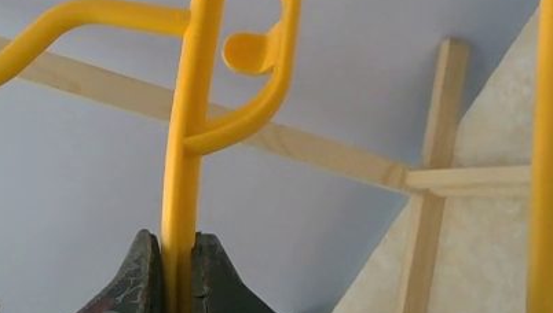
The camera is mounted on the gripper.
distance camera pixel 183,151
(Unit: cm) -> 12.4
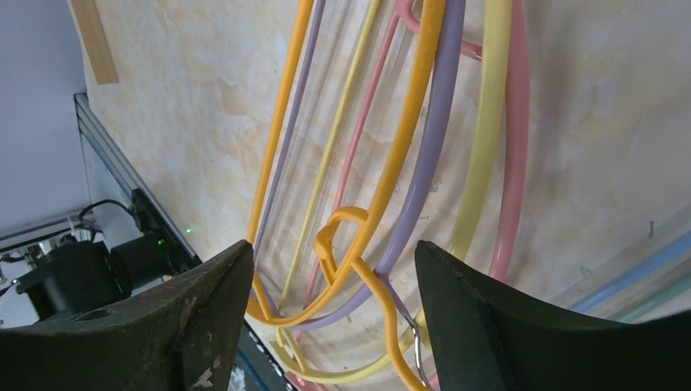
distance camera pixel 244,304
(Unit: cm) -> 13.4
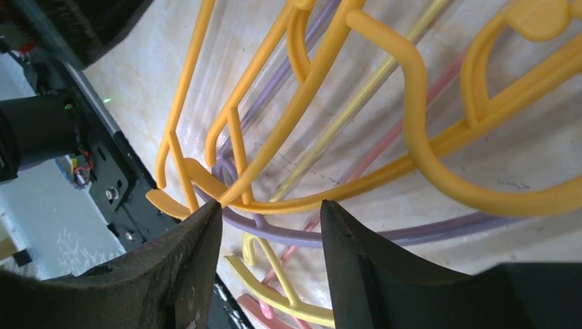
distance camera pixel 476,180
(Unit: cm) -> 14.6
